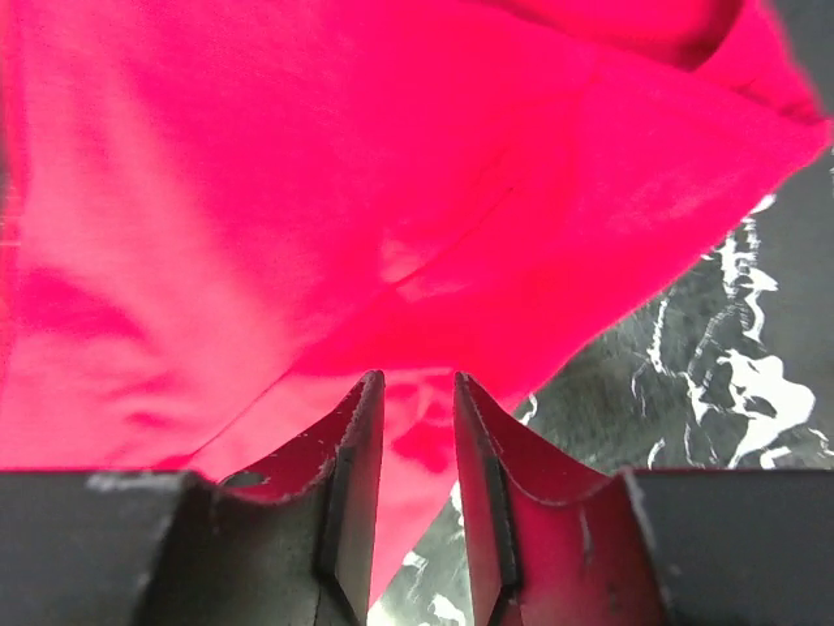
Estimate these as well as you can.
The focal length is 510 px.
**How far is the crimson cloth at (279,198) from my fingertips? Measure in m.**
That's about 0.082 meters.

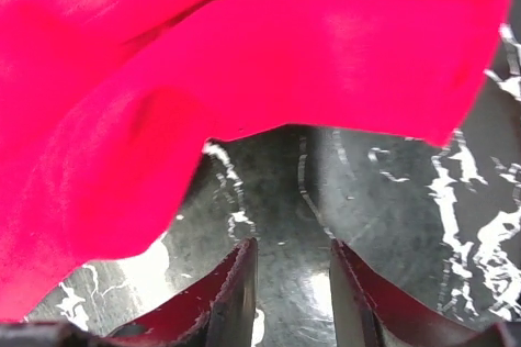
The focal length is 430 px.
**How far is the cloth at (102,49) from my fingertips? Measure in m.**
That's about 0.118 meters.

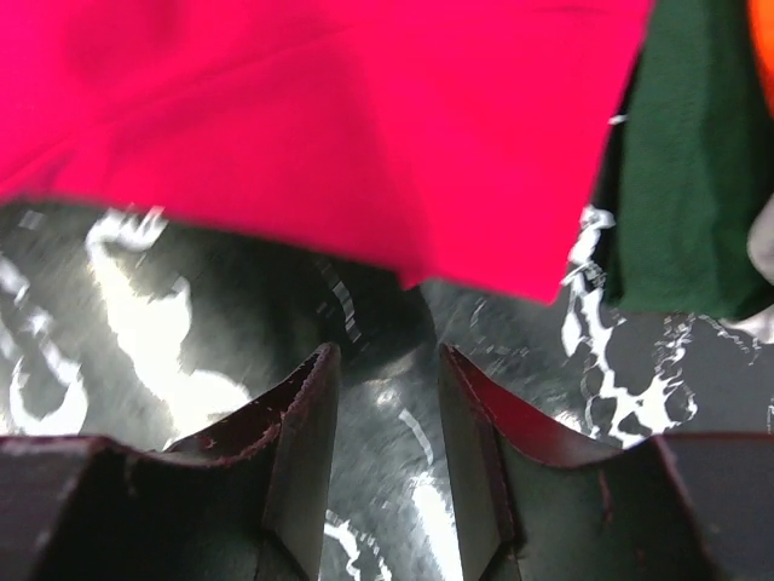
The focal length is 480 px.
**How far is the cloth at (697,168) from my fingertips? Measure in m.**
That's about 0.122 meters.

